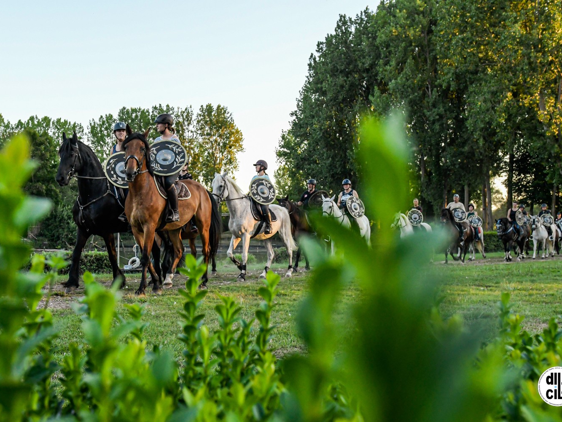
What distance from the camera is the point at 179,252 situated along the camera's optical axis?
470 inches

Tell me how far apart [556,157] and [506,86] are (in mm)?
4775

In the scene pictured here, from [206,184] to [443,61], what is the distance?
29.3m

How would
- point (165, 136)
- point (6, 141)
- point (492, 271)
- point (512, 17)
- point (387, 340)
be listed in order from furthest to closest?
point (512, 17), point (492, 271), point (165, 136), point (6, 141), point (387, 340)

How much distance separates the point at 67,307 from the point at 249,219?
20.8 ft

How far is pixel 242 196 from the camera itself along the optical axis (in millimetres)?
13611

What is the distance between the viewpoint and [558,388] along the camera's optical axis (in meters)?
0.98

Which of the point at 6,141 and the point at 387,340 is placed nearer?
the point at 387,340

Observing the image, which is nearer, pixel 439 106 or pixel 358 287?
pixel 358 287

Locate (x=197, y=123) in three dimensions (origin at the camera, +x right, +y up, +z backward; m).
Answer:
(-8.79, 9.31, -53.67)

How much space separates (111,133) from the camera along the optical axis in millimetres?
62808

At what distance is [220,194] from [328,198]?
3260 millimetres

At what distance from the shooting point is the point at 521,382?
0.89 metres

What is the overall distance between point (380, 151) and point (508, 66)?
31.6m

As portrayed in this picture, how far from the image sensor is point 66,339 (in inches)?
207

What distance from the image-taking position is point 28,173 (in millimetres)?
560

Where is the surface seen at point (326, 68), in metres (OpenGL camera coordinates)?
(3.45, 10.86, -38.87)

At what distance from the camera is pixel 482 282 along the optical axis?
289 inches

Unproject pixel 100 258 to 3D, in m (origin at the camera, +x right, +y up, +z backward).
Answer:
(-6.01, -1.58, -16.90)

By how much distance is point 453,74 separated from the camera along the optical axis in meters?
31.6

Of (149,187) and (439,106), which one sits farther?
(439,106)

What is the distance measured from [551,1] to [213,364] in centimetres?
3078

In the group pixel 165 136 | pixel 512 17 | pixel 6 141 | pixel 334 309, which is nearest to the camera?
pixel 334 309
